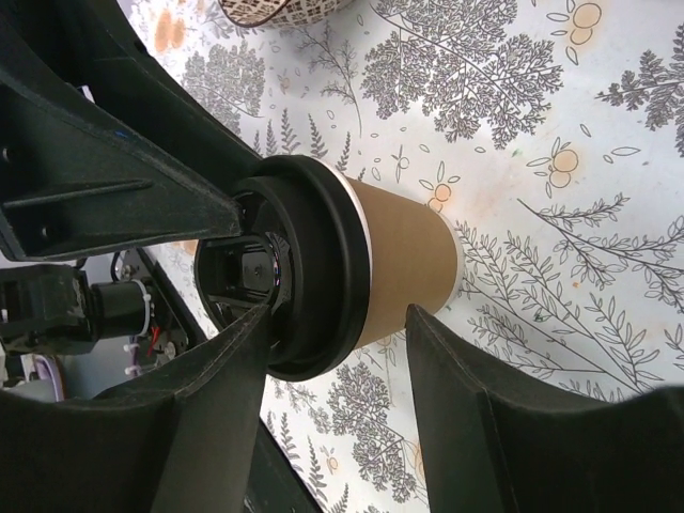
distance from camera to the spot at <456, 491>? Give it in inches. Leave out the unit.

3.3

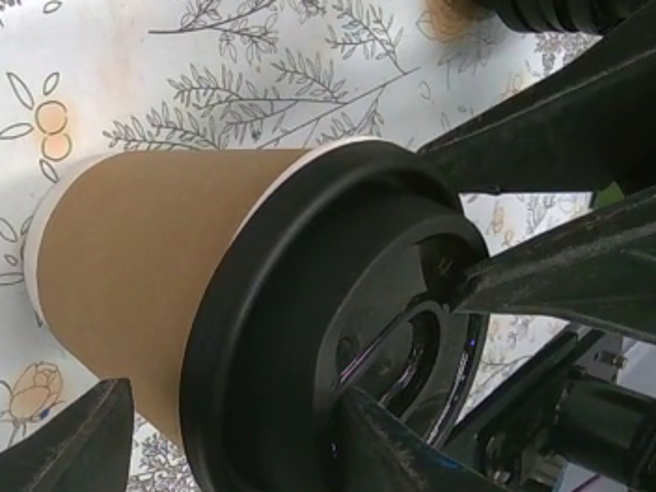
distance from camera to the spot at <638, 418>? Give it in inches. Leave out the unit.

19.0

